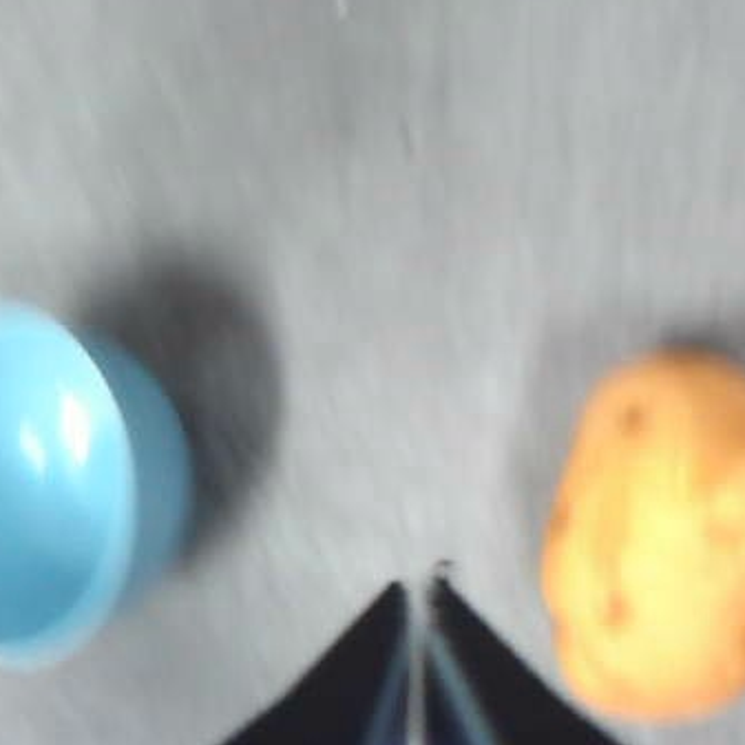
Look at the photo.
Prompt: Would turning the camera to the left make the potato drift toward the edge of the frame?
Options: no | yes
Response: yes

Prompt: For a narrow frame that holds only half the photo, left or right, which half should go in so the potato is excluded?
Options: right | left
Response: left

